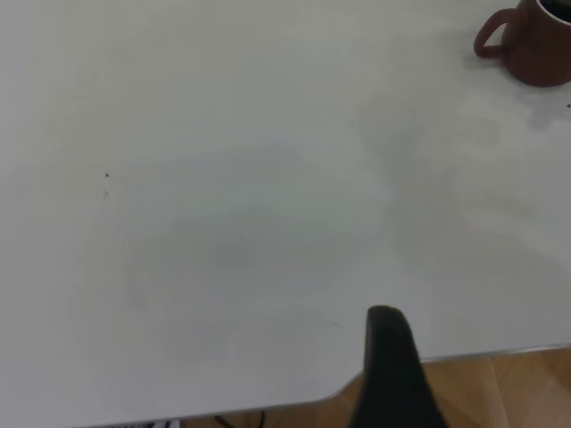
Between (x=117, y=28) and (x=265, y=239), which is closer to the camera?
(x=265, y=239)

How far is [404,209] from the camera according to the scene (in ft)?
1.708

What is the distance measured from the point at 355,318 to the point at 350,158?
44.2cm

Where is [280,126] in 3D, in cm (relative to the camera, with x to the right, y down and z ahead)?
(-1.1, -9.9, 56.9)

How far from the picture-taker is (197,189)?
0.535 metres

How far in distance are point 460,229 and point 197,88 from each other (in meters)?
0.311

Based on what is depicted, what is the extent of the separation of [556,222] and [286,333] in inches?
10.66

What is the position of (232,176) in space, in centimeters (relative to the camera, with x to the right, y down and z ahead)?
(-5.9, -4.3, 54.1)

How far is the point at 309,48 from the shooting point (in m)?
0.617

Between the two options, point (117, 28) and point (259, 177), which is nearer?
point (259, 177)

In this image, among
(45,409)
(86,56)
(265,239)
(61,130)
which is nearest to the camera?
(45,409)

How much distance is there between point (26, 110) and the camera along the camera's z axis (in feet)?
1.910

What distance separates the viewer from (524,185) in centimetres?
53.1

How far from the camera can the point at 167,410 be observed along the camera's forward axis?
1.447 ft

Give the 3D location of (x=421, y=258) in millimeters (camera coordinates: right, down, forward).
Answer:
(118, 34, 497)

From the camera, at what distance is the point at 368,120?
0.570 m

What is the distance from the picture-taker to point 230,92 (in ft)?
1.935

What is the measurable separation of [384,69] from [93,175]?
0.326 m

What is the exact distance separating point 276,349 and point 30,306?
0.219 metres

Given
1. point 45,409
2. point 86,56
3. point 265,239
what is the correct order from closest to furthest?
point 45,409, point 265,239, point 86,56

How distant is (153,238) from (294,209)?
0.442 ft

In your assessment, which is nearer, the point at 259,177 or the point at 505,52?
the point at 259,177

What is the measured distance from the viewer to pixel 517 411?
1114 mm
